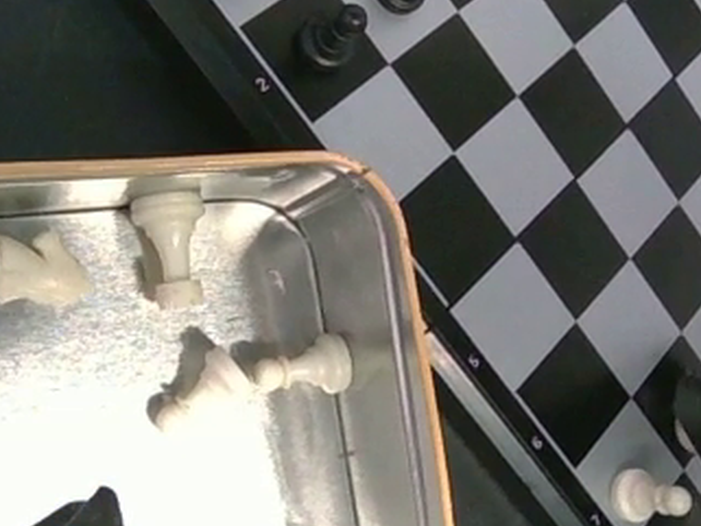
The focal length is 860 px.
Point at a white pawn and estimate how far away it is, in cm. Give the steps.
Pixel: (324, 367)
Endpoints: (258, 364), (350, 364)
Span in the image = 350 - 258 = 92 px
Actual span ~ 2.3 cm
Distance = focal length * actual span / span in the image = 860 * 2.3 / 92 = 21.5 cm
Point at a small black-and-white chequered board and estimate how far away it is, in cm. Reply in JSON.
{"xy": [654, 134], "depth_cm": 29.1}
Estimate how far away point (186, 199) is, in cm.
20.4
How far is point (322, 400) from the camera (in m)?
0.23
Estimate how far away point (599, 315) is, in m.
0.27
